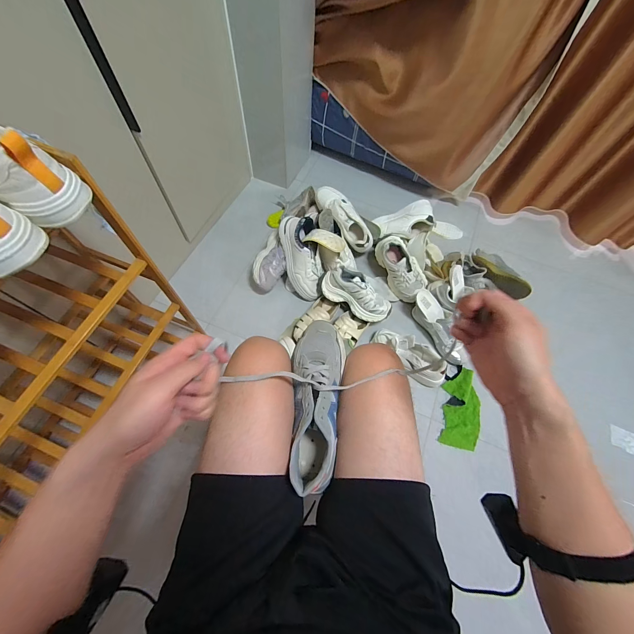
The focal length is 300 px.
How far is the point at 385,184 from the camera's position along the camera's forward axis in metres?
1.470

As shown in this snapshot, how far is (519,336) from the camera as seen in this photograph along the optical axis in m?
0.303

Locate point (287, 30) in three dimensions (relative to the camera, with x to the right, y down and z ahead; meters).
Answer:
(-0.090, -0.878, 0.905)

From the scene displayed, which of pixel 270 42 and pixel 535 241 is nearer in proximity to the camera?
pixel 270 42

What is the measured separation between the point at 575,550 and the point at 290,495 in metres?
0.328

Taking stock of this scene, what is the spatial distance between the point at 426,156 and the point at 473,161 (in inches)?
7.16

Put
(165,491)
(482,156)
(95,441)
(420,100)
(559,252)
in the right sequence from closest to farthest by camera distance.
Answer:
(95,441), (165,491), (420,100), (482,156), (559,252)

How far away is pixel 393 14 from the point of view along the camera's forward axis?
91.0 cm

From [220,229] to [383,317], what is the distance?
76.9 cm

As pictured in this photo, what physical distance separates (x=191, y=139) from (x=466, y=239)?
45.58 inches

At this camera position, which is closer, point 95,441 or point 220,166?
point 95,441

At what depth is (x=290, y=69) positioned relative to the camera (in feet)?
3.390

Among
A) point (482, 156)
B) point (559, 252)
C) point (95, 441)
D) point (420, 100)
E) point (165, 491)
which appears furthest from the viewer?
point (559, 252)

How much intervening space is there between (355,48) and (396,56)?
16.7 centimetres

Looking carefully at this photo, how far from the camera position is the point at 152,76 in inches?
29.72

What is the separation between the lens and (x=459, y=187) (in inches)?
50.79

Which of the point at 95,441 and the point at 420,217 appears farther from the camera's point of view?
the point at 420,217

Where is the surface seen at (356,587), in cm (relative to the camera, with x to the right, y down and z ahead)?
(5.1, 34.4, 37.6)

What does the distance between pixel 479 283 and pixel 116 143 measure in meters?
1.244

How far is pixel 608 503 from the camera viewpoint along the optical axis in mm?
283

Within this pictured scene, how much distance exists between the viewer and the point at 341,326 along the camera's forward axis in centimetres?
100.2

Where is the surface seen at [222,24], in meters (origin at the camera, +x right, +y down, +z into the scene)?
(-0.288, -0.893, 0.904)

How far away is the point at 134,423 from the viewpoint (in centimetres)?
26.2
